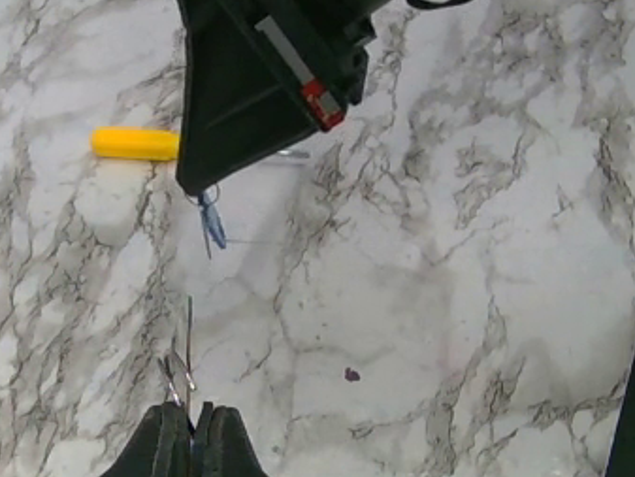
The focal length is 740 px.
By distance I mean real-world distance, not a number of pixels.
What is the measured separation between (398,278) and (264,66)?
0.188 meters

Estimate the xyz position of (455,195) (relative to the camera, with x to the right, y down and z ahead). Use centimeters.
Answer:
(8.6, -2.6, 48.9)

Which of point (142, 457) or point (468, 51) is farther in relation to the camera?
point (468, 51)

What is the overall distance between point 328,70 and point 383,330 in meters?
0.192

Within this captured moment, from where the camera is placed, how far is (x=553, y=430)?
0.399 metres

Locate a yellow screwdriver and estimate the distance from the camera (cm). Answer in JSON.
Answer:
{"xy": [136, 144], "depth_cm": 49.1}

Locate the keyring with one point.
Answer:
[189, 344]

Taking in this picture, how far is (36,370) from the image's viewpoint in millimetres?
410

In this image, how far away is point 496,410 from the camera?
0.405 meters

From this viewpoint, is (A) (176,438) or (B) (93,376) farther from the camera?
(B) (93,376)

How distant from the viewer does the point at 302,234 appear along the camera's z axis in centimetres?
46.8

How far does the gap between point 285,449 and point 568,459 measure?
14.8cm

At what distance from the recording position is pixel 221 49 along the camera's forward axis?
303 millimetres

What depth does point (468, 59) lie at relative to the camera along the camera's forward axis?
0.560 m

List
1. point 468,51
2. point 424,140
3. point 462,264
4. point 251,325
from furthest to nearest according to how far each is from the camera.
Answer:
point 468,51 > point 424,140 > point 462,264 > point 251,325

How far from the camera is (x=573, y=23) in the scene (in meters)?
0.583

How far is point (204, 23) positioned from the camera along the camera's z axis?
0.295 metres

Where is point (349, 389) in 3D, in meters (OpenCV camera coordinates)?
(0.018, 0.084, 0.409)

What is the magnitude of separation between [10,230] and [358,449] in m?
0.263
